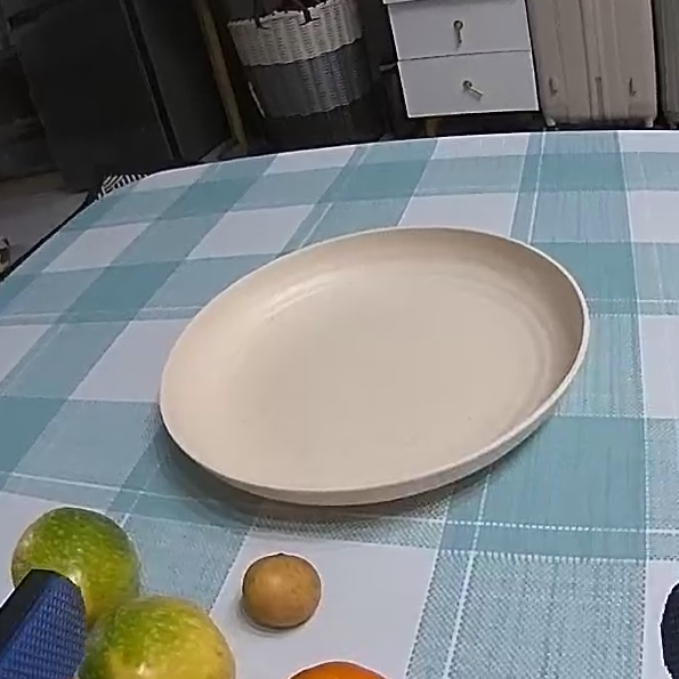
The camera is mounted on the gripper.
Prompt: i wonder if the yellow fruit at (281, 590) is wider than 0.49 in
Write 1 for yes and 0 for no.
Response: 1

Prompt: Which is nearest the camera out of the plate at (382, 364) and the yellow fruit at (281, 590)? Use a full sentence.
Response: Weighing the plate at (382, 364) against the yellow fruit at (281, 590) for camera distance, the nearer is the yellow fruit.

